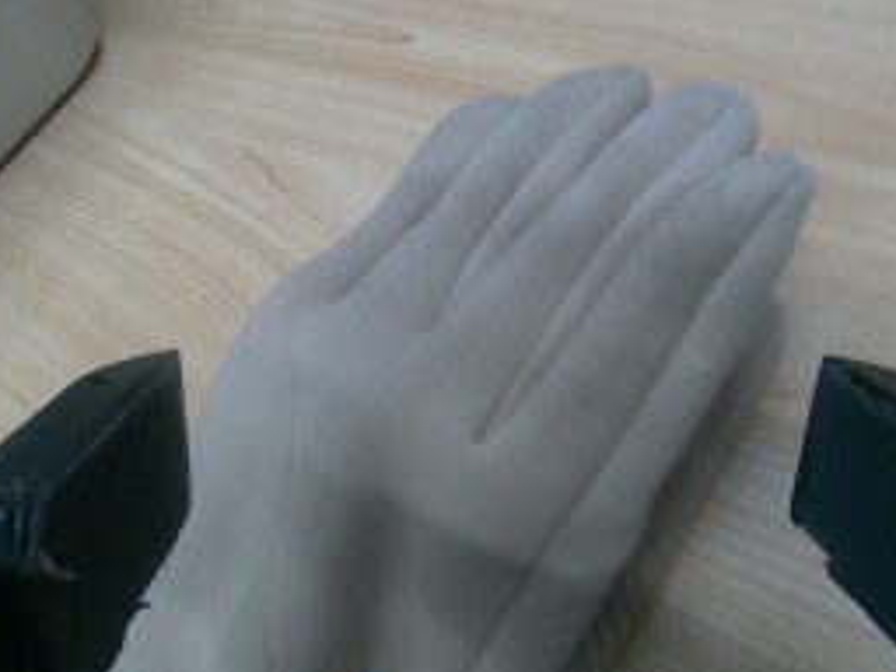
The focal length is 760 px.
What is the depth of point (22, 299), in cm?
23.2
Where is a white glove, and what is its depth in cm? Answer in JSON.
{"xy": [470, 376], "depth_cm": 14.3}
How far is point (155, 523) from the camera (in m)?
0.088
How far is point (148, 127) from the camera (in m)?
0.256
